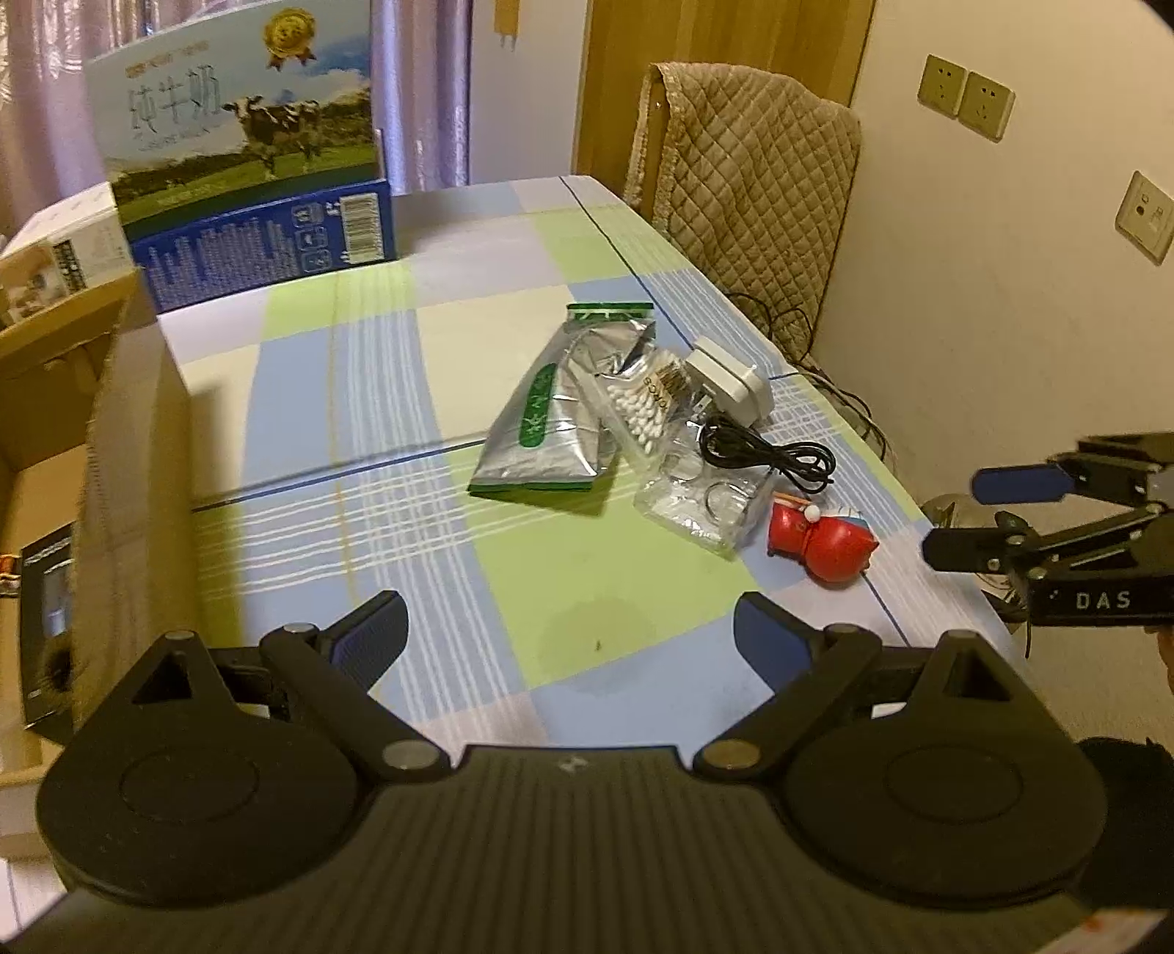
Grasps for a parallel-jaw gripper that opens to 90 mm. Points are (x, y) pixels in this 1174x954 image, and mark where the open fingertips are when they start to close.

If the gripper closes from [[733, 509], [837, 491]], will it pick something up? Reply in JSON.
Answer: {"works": false, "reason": "slips"}

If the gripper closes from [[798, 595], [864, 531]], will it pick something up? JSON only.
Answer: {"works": true}

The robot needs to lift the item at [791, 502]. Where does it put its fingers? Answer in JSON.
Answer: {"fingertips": [[799, 597], [825, 506]]}

